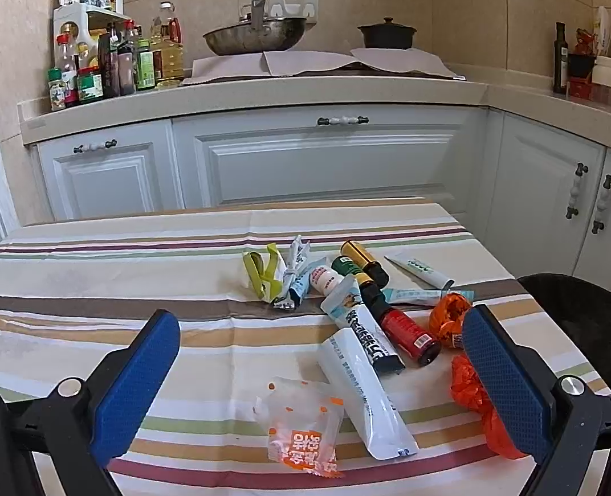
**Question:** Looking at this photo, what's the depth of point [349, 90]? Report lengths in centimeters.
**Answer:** 72.4 cm.

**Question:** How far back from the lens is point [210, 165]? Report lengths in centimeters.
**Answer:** 78.5 cm.

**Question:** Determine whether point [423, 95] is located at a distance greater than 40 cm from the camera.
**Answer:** Yes.

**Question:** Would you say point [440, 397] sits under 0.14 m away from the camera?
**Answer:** No.

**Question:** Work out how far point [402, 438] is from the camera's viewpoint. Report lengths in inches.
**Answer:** 7.5 in.

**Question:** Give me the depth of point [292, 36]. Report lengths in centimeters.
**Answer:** 86.9 cm.

